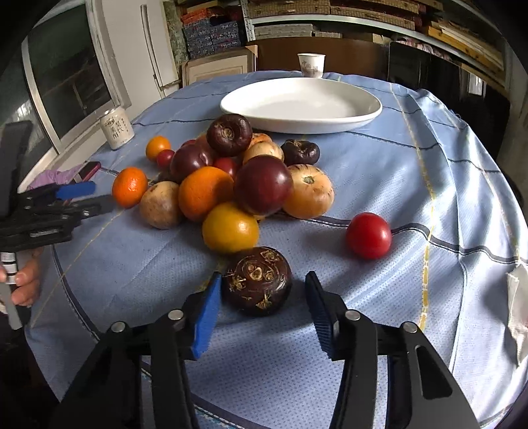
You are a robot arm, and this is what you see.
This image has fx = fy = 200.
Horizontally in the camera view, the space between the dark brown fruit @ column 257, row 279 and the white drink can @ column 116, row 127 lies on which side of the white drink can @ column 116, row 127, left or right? Right
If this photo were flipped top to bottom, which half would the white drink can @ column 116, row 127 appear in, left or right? Left
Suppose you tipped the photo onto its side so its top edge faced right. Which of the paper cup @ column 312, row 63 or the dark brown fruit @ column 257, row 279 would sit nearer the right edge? The paper cup
